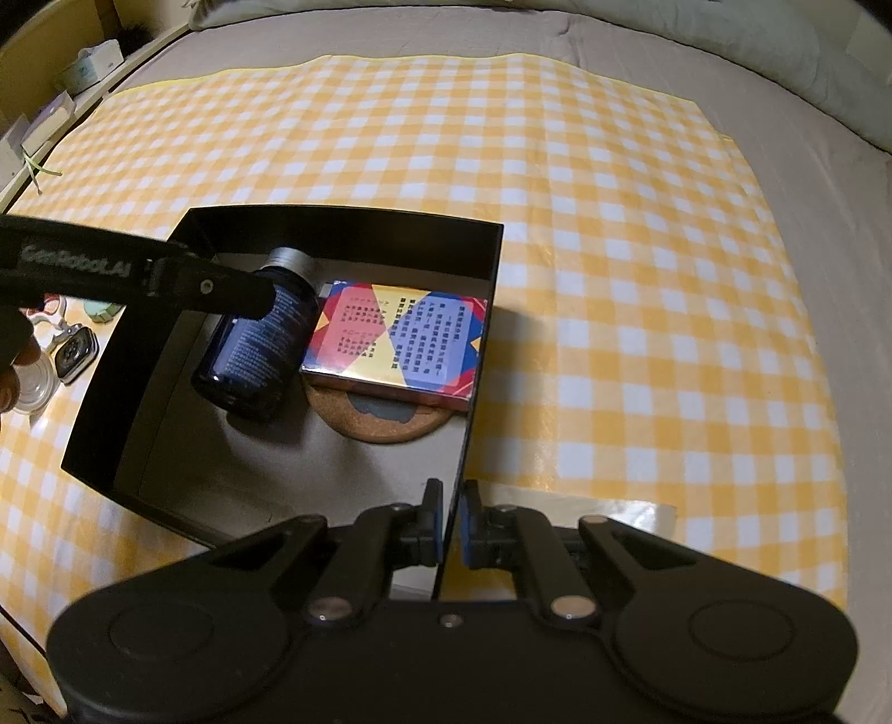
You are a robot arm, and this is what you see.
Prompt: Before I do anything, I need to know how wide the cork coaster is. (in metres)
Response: 0.024

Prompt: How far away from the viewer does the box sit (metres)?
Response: 0.211

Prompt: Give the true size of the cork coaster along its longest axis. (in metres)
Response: 0.068

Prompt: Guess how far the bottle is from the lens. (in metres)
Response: 0.190

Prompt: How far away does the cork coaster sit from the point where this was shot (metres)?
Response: 0.215

